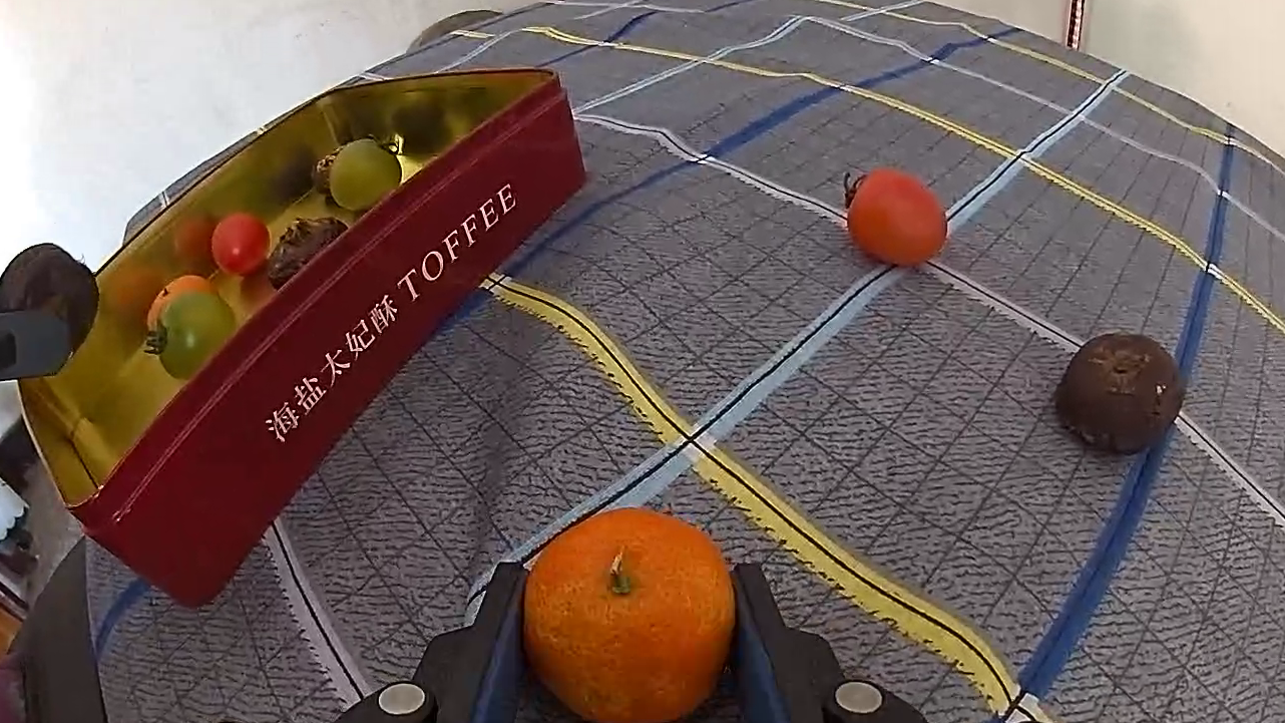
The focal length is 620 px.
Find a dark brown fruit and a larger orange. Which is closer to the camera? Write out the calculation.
Dark brown fruit: at (305, 238), depth: about 22.3 cm
Larger orange: at (627, 600), depth: about 9.8 cm
Depths: 9.8 < 22.3
Closer to the camera: larger orange
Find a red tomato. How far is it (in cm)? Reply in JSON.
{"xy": [238, 238], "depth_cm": 24.3}
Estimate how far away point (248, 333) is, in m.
0.140
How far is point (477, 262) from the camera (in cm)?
21.0
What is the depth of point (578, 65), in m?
0.368
